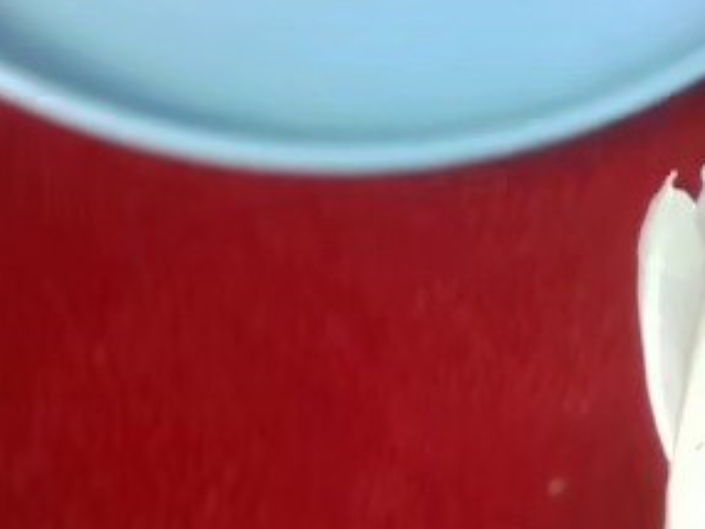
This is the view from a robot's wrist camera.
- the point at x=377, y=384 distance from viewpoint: 25.0 cm
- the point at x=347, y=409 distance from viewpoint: 24.9 cm
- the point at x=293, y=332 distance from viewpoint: 24.8 cm
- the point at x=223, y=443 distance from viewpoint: 24.6 cm
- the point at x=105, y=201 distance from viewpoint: 24.6 cm
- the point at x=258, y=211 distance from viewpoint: 24.8 cm
